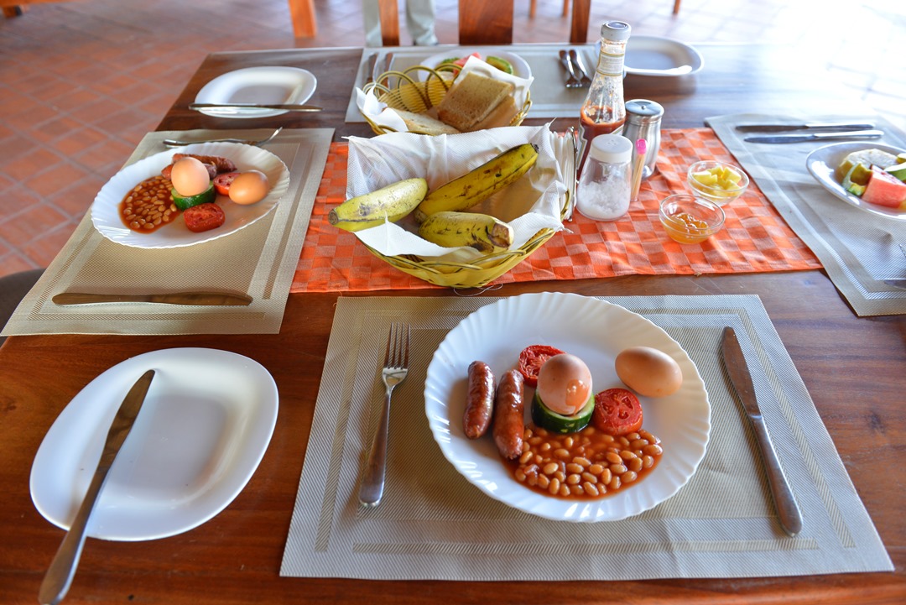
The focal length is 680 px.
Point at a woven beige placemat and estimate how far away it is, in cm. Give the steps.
Position in the image: (566, 549)
Edges: (304, 467), (851, 486)
Apparent size = sqrt((851 - 304)**2 + (486 - 467)**2) = 547 px
Actual size ~ 43.9 cm
Distance from the camera = focal length * actual size / apparent size = 680 * 43.9 / 547 = 54.6 cm
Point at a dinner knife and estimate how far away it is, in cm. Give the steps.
Position in the image: (761, 433)
Edges: (725, 328), (795, 533)
Apparent size = sqrt((795 - 725)**2 + (533 - 328)**2) = 217 px
Actual size ~ 18.5 cm
Distance from the camera = focal length * actual size / apparent size = 680 * 18.5 / 217 = 58.0 cm
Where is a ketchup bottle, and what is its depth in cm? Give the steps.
Position in the image: (606, 88)
Edges: (580, 168), (619, 21)
Apparent size = sqrt((619 - 580)**2 + (168 - 21)**2) = 152 px
Actual size ~ 18.0 cm
Distance from the camera = focal length * actual size / apparent size = 680 * 18.0 / 152 = 80.5 cm
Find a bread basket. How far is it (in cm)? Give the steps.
Position in the image: (420, 91)
Edges: (362, 89), (531, 98)
Apparent size = sqrt((531 - 362)**2 + (98 - 89)**2) = 169 px
Actual size ~ 23.8 cm
Distance from the camera = focal length * actual size / apparent size = 680 * 23.8 / 169 = 95.8 cm
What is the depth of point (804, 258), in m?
0.756
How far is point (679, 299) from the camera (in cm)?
71.3
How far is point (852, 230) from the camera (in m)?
0.784
